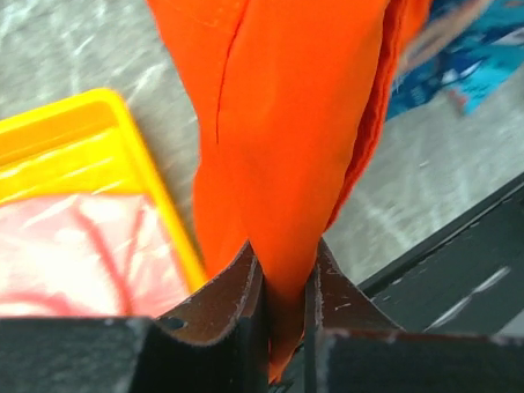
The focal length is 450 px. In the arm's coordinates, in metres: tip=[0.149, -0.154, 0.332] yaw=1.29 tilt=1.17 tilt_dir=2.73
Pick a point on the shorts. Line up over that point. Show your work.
Shorts: at (302, 82)
Where the gripper would land: (293, 242)
Gap right in the picture ≈ -0.015 m
Gap up in the picture ≈ 0.023 m
Picture right, in the arm's axes = (cos(yaw), sin(yaw)) = (cos(1.29), sin(1.29)) = (0.277, 0.961)
Picture up, in the arm's axes = (-sin(yaw), cos(yaw)) = (-0.961, 0.277)
Move = gap right × picture right + gap up × picture up = -0.015 × (0.277, 0.961) + 0.023 × (-0.961, 0.277) = (-0.026, -0.008) m
Goal = tip + move = (0.149, -0.154) + (-0.026, -0.008) = (0.123, -0.162) m
Distance to move = √((-0.026)² + (-0.008)²) = 0.027 m
Lined up before the move (within 0.02 m)? 0.027 ≥ 0.02, so no
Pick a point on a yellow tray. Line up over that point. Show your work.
Yellow tray: at (59, 140)
Where the gripper would land: (293, 242)
Gap right in the picture ≈ -0.156 m
Gap up in the picture ≈ 0.133 m
Picture right, in the arm's axes = (cos(yaw), sin(yaw)) = (cos(1.29), sin(1.29)) = (0.277, 0.961)
Picture up, in the arm's axes = (-sin(yaw), cos(yaw)) = (-0.961, 0.277)
Move = gap right × picture right + gap up × picture up = -0.156 × (0.277, 0.961) + 0.133 × (-0.961, 0.277) = (-0.171, -0.113) m
Goal = tip + move = (0.149, -0.154) + (-0.171, -0.113) = (-0.022, -0.267) m
Distance to move = √((-0.171)² + (-0.113)²) = 0.205 m
Lined up before the move (within 0.02 m)? 0.205 ≥ 0.02, so no
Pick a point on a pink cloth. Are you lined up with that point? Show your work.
Pink cloth: at (48, 256)
Where the gripper would land: (293, 242)
Gap right in the picture ≈ -0.149 m
Gap up in the picture ≈ 0.024 m (measured in the arm's xy plane; from this camera angle, the point appears below the landing spot)
Picture right, in the arm's axes = (cos(yaw), sin(yaw)) = (cos(1.29), sin(1.29)) = (0.277, 0.961)
Picture up, in the arm's axes = (-sin(yaw), cos(yaw)) = (-0.961, 0.277)
Move = gap right × picture right + gap up × picture up = -0.149 × (0.277, 0.961) + 0.024 × (-0.961, 0.277) = (-0.064, -0.137) m
Goal = tip + move = (0.149, -0.154) + (-0.064, -0.137) = (0.085, -0.291) m
Distance to move = √((-0.064)² + (-0.137)²) = 0.151 m
Lined up (within 0.02 m)? 0.151 ≥ 0.02, so no
